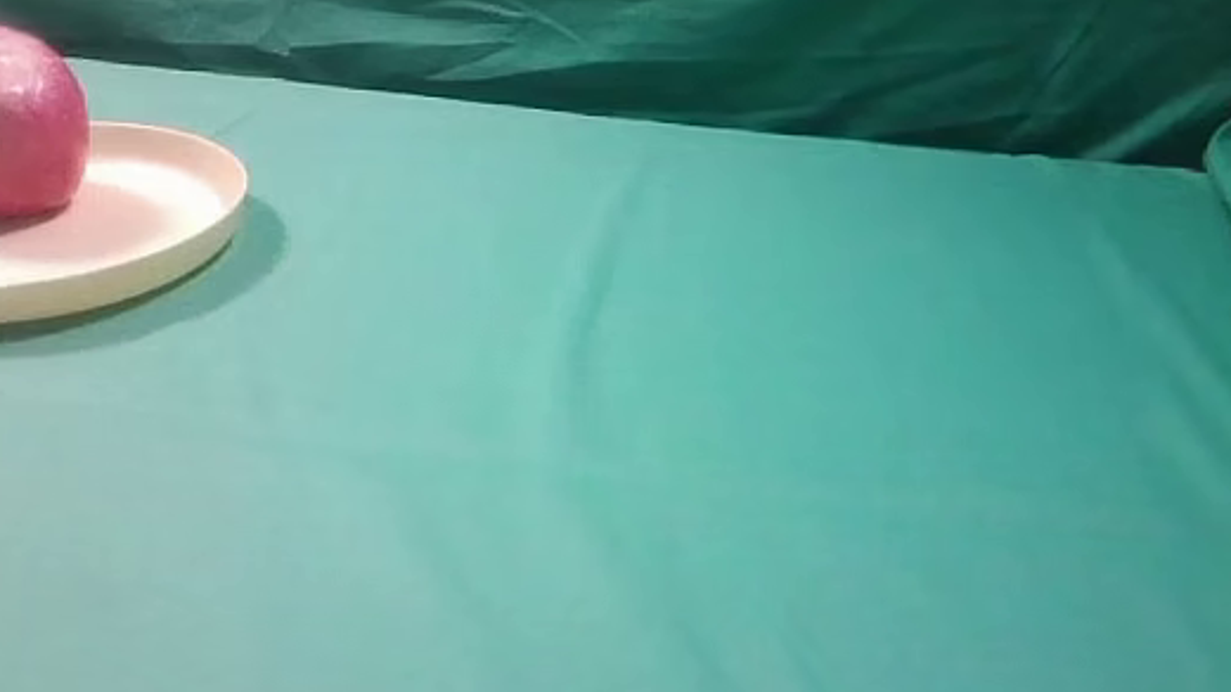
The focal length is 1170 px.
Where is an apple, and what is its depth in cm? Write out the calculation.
Pixel: (10, 124)
Edges: (10, 27), (10, 219)
Span in pixels = 219 - 27 = 192 px
True span: about 8.1 cm
Depth = focal length * true span / span in pixels = 1170 * 8.1 / 192 = 49.4 cm
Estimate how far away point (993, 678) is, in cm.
33.0
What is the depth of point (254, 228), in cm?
54.3
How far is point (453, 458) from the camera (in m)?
0.404
